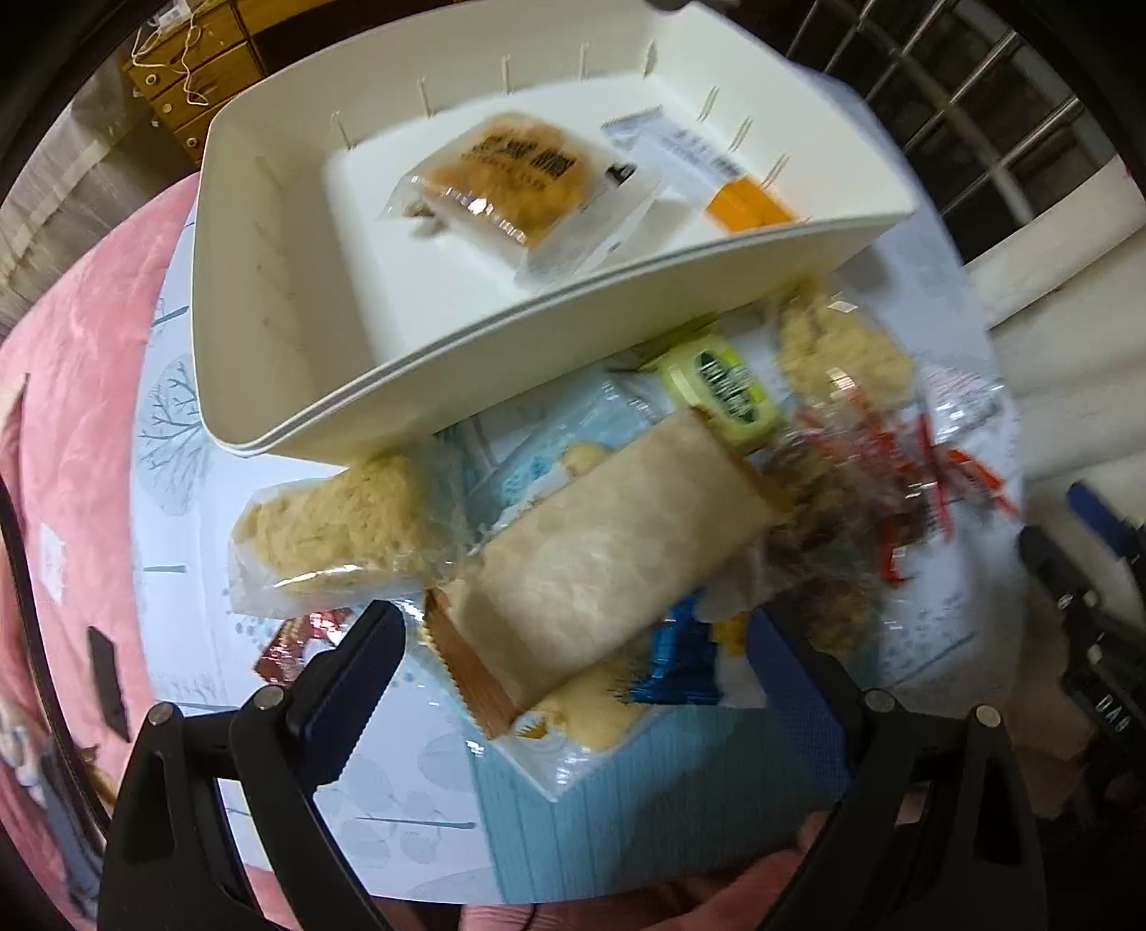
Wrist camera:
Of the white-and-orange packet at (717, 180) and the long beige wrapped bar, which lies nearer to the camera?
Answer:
The long beige wrapped bar
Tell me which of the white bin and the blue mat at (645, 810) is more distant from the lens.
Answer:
The blue mat
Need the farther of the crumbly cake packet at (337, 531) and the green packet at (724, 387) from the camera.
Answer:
The green packet
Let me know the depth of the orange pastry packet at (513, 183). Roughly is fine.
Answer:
163 millimeters
